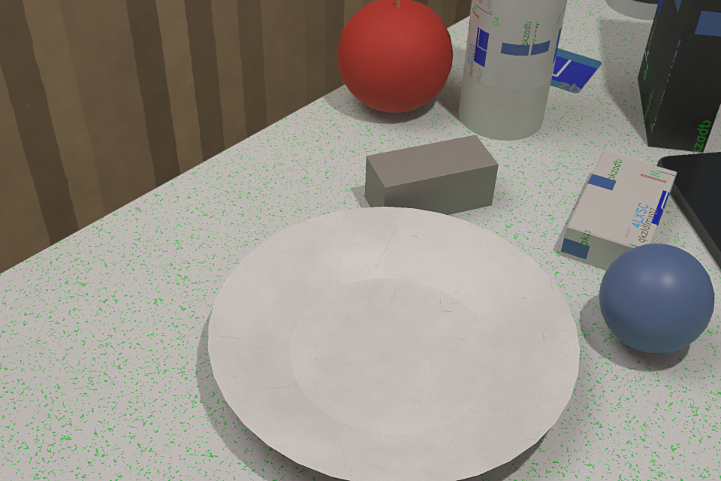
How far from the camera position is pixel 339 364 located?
0.448 m

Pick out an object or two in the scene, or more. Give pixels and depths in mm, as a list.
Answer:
- plate [393, 346]: 458 mm
- ball [656, 298]: 428 mm

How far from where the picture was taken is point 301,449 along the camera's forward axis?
15.39 inches

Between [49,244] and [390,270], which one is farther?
[49,244]

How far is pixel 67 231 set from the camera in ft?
3.285

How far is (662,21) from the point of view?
0.606 meters

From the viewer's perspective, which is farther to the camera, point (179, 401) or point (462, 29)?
point (462, 29)

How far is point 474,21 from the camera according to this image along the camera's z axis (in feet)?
1.858

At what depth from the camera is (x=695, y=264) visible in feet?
1.435

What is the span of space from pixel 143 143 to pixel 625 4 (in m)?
0.562

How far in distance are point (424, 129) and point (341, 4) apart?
61.1 cm

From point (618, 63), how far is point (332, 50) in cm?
58.3

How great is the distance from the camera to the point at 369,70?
22.86 inches

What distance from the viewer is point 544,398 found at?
417 millimetres

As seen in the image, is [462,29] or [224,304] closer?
[224,304]

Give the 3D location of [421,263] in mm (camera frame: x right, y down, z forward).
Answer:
(35, 13, 498)

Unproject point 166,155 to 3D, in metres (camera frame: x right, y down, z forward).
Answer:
(-0.235, -0.103, 1.061)

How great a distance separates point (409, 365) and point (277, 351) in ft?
0.223
